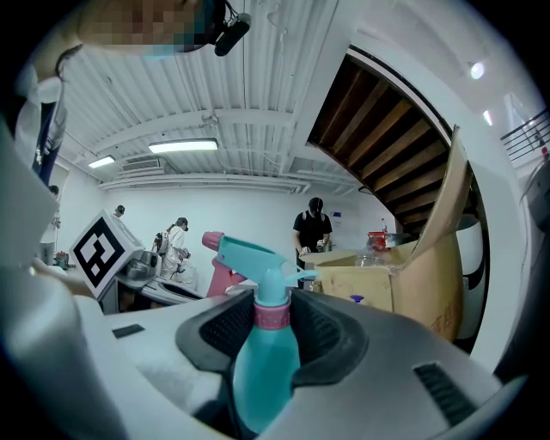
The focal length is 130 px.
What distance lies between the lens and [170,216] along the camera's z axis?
7.786ft

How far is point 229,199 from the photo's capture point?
2.652 m

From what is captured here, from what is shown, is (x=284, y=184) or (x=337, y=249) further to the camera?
(x=337, y=249)

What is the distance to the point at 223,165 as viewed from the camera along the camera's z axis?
236.2cm

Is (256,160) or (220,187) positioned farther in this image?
(220,187)

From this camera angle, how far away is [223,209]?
2.588 m

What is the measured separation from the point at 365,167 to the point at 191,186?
3.294 metres

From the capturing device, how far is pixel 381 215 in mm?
2578

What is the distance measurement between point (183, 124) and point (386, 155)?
105.80 inches

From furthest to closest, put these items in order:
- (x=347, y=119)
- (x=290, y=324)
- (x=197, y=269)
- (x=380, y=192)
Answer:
(x=197, y=269)
(x=380, y=192)
(x=347, y=119)
(x=290, y=324)

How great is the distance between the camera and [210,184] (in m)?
2.534

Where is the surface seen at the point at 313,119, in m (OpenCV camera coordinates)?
(0.448, -1.208, 1.266)

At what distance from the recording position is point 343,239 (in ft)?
9.763

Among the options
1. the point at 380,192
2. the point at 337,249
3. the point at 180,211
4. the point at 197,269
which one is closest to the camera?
the point at 380,192

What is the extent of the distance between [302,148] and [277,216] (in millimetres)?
1437

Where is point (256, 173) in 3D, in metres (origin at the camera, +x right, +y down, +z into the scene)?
(-0.397, -1.039, 2.633)

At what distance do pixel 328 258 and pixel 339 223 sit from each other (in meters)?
2.576

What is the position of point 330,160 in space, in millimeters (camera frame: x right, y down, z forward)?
(929, -1044, 1968)

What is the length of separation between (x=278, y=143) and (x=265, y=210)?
134.2cm

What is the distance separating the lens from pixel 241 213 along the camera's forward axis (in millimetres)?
2630

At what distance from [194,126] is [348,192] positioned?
350.2 cm

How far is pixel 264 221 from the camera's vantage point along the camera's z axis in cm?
267.5
